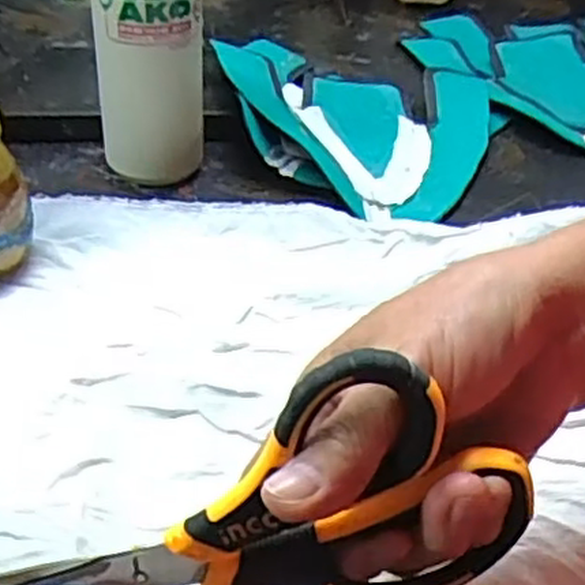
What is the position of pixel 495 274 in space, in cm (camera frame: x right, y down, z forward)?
(6.3, -0.5, 25.6)

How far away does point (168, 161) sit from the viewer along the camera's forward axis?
1.901 feet

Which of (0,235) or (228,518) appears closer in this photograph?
(228,518)

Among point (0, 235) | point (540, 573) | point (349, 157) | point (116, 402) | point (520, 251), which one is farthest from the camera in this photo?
point (349, 157)

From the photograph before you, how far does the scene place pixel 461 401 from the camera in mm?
245

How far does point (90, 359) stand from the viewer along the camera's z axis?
1.362 ft

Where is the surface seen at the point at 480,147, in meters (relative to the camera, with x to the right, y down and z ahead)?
(0.143, -0.108, 0.636)

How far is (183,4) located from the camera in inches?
20.08

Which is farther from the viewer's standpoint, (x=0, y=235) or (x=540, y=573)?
(x=0, y=235)

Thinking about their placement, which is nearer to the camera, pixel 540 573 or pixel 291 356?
pixel 540 573

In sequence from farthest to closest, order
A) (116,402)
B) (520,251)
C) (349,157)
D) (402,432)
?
1. (349,157)
2. (116,402)
3. (520,251)
4. (402,432)

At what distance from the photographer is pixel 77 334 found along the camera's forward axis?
0.429 meters

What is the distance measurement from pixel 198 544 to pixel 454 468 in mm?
80

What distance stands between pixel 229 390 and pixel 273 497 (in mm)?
183

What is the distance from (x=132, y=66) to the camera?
526 mm

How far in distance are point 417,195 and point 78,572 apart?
37.9 centimetres

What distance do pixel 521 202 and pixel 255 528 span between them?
41.3 cm

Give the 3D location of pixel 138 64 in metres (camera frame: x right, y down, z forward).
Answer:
(-0.094, -0.138, 0.525)

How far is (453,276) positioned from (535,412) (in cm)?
5.0

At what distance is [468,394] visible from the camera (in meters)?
0.245

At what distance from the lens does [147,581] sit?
0.834 feet

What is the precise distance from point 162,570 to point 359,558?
0.201 ft

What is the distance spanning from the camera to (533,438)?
0.849 ft
